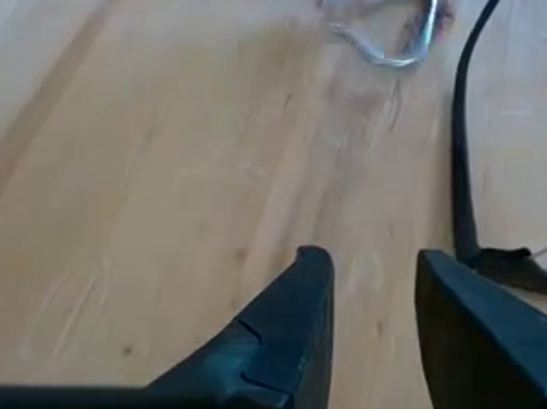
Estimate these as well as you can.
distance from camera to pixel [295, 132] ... 19.8 cm.
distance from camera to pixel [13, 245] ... 19.2 cm.
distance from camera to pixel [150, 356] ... 16.8 cm.
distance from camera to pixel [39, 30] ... 23.8 cm.
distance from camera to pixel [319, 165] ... 19.0 cm.
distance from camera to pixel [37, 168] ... 20.5 cm.
